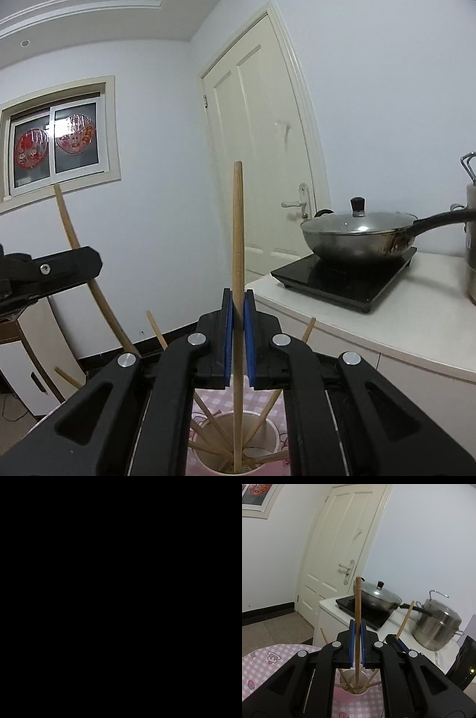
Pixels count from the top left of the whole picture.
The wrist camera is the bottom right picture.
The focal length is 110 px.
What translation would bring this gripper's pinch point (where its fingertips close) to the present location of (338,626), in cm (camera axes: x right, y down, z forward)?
(-10.3, 10.0, 41.2)

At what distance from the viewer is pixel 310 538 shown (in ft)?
3.990

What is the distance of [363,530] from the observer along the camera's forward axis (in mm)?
878

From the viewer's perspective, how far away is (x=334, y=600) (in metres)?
0.671

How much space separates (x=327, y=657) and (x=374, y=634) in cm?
4.6

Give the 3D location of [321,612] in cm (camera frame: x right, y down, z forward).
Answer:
(-20.4, 6.5, 58.6)

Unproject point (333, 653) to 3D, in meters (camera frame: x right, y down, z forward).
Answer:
(-0.018, 0.038, 0.072)

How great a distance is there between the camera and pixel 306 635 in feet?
4.116

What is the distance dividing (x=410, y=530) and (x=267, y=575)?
63.93 inches

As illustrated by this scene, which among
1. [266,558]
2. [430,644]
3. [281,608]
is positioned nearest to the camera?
[430,644]

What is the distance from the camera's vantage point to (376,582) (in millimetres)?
922

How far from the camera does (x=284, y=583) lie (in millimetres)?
1306

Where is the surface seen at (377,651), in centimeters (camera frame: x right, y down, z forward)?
(1.4, 3.7, 7.5)

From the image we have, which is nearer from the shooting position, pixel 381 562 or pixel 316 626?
pixel 316 626

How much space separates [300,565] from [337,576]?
696 mm

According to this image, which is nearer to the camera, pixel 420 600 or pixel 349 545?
pixel 420 600

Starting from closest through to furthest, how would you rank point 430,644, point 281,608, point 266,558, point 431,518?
point 430,644 < point 431,518 < point 266,558 < point 281,608

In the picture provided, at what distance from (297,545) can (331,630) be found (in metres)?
1.281

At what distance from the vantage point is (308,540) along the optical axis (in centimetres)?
122.8

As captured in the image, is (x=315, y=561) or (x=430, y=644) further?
(x=315, y=561)

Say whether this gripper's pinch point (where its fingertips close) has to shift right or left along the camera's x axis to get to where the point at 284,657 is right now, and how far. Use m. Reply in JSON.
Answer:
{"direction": "left", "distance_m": 0.250}

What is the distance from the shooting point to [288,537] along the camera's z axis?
1013mm

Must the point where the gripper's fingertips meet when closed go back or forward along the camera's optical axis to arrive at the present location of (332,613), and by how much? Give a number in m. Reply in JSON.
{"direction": "forward", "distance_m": 0.418}

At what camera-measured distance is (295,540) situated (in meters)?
1.129

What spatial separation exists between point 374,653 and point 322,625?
0.577 m

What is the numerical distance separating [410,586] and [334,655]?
845 mm

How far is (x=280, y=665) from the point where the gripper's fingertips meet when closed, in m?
0.328
